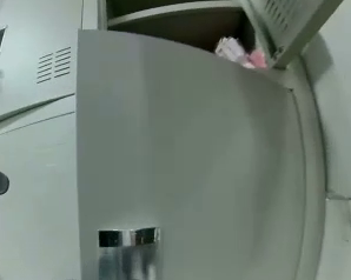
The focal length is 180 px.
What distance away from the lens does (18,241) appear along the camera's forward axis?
18.5cm

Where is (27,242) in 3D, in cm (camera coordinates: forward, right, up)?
(18.6, -23.1, -16.0)

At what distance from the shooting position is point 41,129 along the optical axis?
9.20 inches

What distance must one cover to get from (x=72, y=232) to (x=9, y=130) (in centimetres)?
22.2

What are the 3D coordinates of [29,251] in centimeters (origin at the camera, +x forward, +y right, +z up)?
(18.3, -22.6, -17.4)

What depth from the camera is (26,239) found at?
0.616 ft

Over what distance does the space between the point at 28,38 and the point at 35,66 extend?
0.301 feet

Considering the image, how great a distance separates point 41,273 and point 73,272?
68 mm

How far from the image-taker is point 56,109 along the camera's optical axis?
24.1 centimetres

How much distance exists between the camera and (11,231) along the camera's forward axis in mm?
189

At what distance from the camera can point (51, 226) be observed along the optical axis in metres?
0.197

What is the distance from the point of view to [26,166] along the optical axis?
0.717 feet

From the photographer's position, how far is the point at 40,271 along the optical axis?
0.175m

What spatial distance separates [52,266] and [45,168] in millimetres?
162

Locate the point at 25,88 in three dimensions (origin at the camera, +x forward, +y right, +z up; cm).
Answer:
(25.3, -25.2, 11.3)

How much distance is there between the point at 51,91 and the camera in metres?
0.249

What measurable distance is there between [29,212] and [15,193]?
47mm

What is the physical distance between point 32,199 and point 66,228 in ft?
0.263
